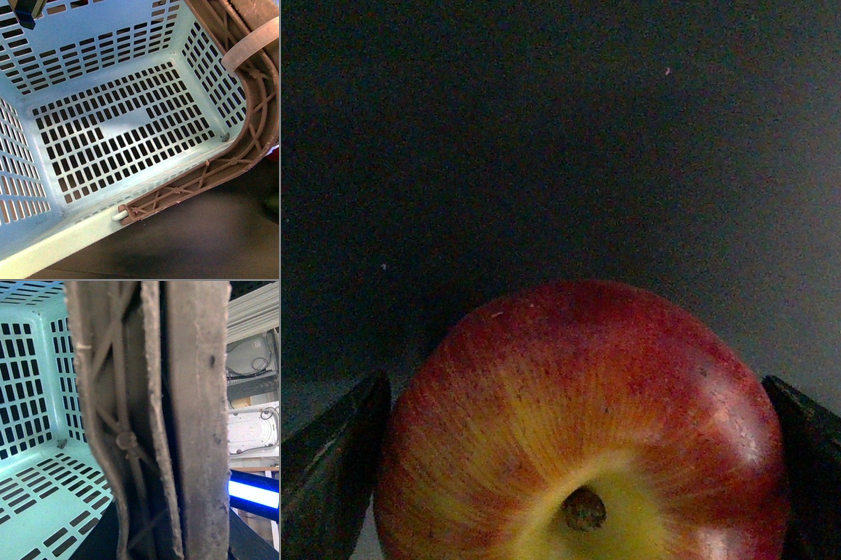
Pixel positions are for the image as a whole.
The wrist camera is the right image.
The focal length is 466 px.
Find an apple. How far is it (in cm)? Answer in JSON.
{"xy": [582, 396], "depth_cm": 7.2}
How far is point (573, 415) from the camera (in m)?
0.072
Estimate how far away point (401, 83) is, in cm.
11.3
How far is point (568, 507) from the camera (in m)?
0.080
